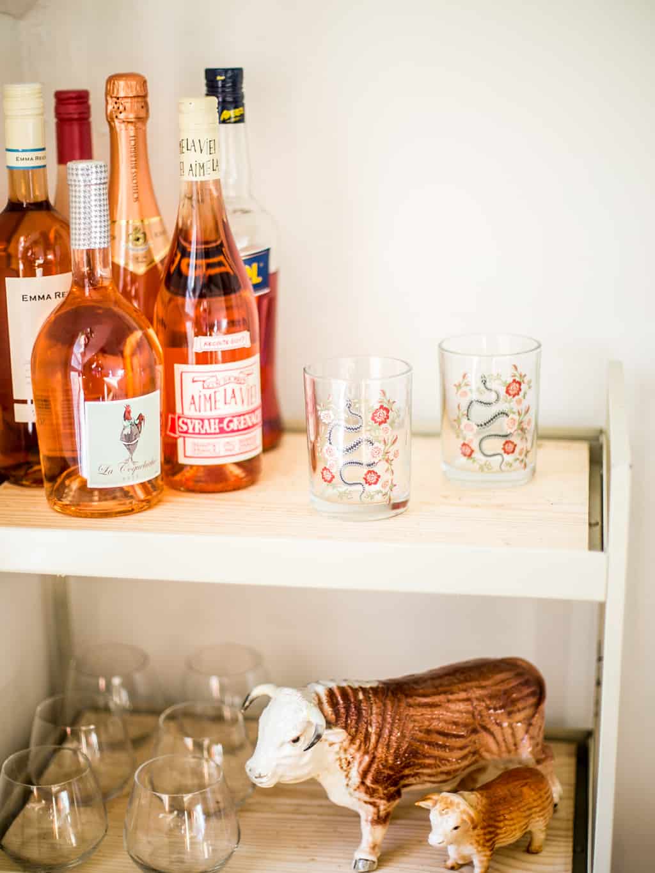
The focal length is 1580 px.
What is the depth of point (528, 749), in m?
1.226
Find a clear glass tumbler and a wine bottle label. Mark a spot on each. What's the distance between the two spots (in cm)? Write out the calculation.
Clear glass tumbler: at (359, 435), depth ≈ 112.2 cm
Wine bottle label: at (27, 328), depth ≈ 116.7 cm
Gap in the image plane ≈ 25.7 cm
Depth gap = 116.7 - 112.2 = 4.5 cm
Total distance = sqrt(gap in the image plane^2 + depth gap^2) = sqrt(25.7^2 + 4.5^2) = 26.1 cm
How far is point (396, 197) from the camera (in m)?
1.288
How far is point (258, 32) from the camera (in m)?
1.266
